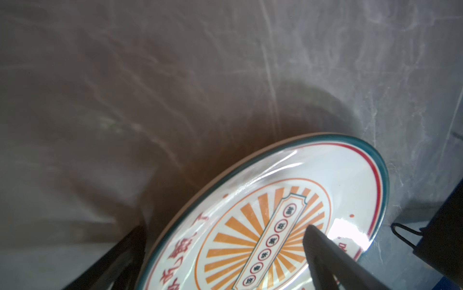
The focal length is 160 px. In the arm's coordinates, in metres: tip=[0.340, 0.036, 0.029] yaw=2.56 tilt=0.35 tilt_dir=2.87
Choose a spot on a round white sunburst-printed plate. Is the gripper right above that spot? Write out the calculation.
Round white sunburst-printed plate: at (229, 244)
Going straight down, the gripper lands at: (222, 224)
Error right in the picture ~ 0.005 m
Error up in the picture ~ -0.020 m
Picture right, in the arm's axes = (cos(yaw), sin(yaw)) = (cos(2.56), sin(2.56)) = (-0.836, 0.549)
Picture up, in the arm's axes = (-sin(yaw), cos(yaw)) = (-0.549, -0.836)
Move = error right * picture right + error up * picture up = 0.005 * (-0.836, 0.549) + (-0.020) * (-0.549, -0.836) = (0.007, 0.019) m
Goal = tip + move = (0.340, 0.036) + (0.007, 0.019) = (0.347, 0.055) m
Distance to move = sqrt(0.007**2 + 0.019**2) = 0.02025 m
Lined up (within 0.02 m)? 0.02025 >= 0.02, so no
